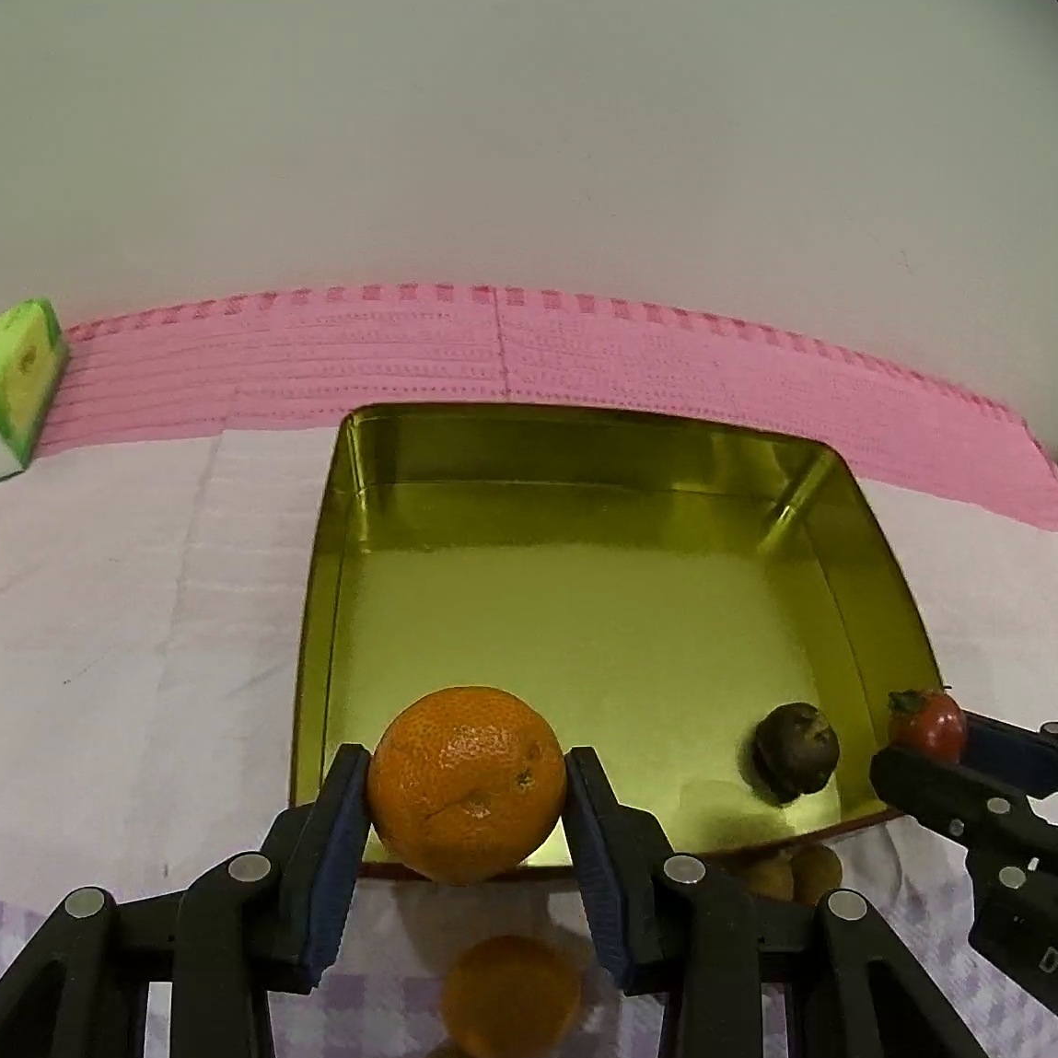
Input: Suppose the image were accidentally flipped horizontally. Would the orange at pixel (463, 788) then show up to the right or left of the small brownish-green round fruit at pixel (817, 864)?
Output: right
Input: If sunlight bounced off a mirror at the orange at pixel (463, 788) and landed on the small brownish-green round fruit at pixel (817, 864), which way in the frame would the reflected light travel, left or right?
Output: right
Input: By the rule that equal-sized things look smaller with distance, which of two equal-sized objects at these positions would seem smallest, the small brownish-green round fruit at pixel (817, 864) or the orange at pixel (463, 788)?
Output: the small brownish-green round fruit
